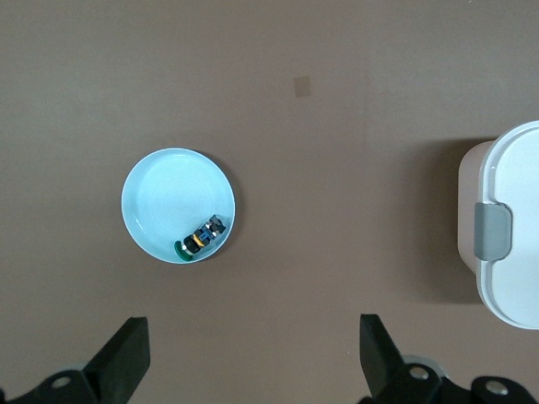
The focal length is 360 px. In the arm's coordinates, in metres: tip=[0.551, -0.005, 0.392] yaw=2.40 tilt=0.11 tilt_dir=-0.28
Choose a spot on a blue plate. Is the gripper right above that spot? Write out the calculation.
Blue plate: at (175, 189)
Where the gripper would land: (297, 191)
Offset right in the image ≈ -0.197 m
Offset up in the image ≈ 0.004 m
Image right, in the arm's axes = (cos(yaw), sin(yaw)) = (cos(2.40), sin(2.40)) = (-0.737, 0.675)
Image up, in the arm's axes = (-sin(yaw), cos(yaw)) = (-0.675, -0.737)
Move = offset right * image right + offset up * image up = -0.197 * (-0.737, 0.675) + 0.004 * (-0.675, -0.737) = (0.142, -0.136) m
New position = tip + move = (0.551, -0.005) + (0.142, -0.136) = (0.693, -0.141) m
Distance to move = sqrt(0.142^2 + (-0.136)^2) = 0.197 m
Lined up (within 0.02 m)? 0.197 >= 0.02, so no
